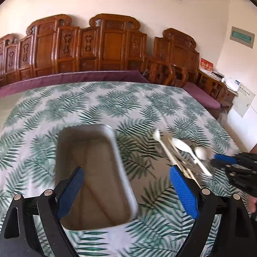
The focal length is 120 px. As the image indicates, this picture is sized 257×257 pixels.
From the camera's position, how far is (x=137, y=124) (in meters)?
0.378

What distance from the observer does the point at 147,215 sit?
0.184 meters

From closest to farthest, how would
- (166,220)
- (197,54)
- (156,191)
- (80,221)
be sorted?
(80,221), (166,220), (156,191), (197,54)

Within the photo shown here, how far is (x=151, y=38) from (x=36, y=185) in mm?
1512

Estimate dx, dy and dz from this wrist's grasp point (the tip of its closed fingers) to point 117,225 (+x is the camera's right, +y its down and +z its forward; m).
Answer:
(-0.018, 0.129, 0.034)

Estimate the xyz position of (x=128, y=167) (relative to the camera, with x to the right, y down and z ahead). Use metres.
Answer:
(0.000, 0.087, 0.260)

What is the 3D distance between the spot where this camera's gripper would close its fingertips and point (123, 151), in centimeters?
16.4

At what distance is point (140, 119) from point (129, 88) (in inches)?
9.44

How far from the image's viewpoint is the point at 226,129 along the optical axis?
4.728 feet

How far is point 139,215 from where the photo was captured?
0.183 meters

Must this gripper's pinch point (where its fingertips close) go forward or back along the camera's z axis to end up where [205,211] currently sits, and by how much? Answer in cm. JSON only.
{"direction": "back", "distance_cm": 7.9}

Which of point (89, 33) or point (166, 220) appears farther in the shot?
point (89, 33)

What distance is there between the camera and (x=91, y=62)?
3.405ft

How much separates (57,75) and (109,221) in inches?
46.51

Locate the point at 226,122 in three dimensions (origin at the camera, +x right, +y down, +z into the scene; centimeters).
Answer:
(154.0, -11.8, 146.1)

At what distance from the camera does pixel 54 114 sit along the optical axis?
35.0cm

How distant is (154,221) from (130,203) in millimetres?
62

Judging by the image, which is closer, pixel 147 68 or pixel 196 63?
pixel 147 68

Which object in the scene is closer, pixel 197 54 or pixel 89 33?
pixel 89 33

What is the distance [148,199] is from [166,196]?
40 millimetres

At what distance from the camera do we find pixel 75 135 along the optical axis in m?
0.264

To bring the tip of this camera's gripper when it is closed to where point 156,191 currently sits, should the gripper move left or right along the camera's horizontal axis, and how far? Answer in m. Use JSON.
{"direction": "right", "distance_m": 0.061}

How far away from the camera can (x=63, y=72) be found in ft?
3.285

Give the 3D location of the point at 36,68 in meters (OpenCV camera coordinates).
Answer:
(-0.937, -0.632, 0.864)

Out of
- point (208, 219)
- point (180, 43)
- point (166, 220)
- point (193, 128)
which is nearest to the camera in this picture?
point (208, 219)

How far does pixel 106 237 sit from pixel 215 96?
1568 millimetres

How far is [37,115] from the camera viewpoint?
1.105 feet
